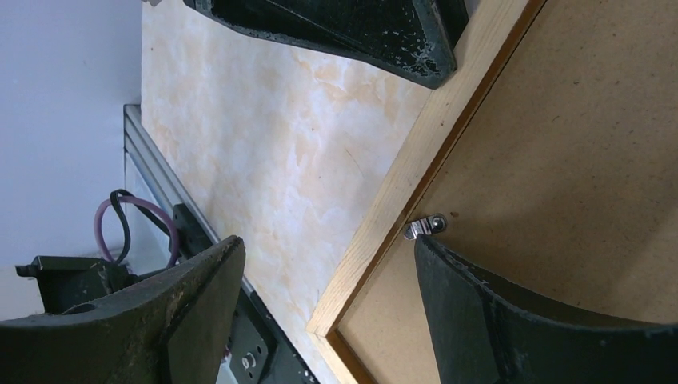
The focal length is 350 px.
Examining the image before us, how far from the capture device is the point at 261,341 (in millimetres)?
283

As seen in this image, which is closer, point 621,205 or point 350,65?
point 621,205

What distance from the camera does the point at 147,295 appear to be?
8.2 centimetres

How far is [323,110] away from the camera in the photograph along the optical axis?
0.197 m

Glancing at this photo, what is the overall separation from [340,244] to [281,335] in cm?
11.7

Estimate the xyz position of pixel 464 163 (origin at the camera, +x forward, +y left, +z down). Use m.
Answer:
(0.131, -0.047, -0.012)

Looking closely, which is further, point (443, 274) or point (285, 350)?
point (285, 350)

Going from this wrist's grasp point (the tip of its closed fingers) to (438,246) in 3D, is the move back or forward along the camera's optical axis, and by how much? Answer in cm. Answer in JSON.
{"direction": "back", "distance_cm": 2.1}

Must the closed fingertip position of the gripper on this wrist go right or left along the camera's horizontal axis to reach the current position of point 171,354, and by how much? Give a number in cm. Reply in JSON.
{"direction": "left", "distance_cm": 3.6}

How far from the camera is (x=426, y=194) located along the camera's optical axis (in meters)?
0.145

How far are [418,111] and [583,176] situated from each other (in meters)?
0.070

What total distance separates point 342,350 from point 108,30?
0.463 meters

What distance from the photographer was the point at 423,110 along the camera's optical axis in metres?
0.130

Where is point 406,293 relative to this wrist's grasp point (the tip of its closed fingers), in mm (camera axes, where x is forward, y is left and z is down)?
(14, -36, 26)

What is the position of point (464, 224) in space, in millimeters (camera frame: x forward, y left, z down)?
(136, -49, 12)

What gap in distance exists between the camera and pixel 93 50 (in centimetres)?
42.3

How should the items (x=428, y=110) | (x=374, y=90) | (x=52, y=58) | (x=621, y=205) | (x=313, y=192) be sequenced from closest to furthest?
(x=621, y=205) → (x=428, y=110) → (x=374, y=90) → (x=313, y=192) → (x=52, y=58)

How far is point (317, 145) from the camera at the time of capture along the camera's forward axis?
0.675 feet

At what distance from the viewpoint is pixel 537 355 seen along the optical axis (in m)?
0.061

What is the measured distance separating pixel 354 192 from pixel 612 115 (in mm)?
118

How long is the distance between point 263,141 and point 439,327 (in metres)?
0.178

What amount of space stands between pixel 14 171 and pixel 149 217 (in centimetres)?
23.9

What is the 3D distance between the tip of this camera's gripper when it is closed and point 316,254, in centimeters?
7.9

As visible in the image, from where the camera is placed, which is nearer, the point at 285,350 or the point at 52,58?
the point at 285,350

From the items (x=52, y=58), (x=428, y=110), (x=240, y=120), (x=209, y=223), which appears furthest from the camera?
(x=52, y=58)

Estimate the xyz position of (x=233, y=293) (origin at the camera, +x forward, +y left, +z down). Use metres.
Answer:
(0.131, 0.040, 0.038)

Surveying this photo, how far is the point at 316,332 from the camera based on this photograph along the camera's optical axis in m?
0.205
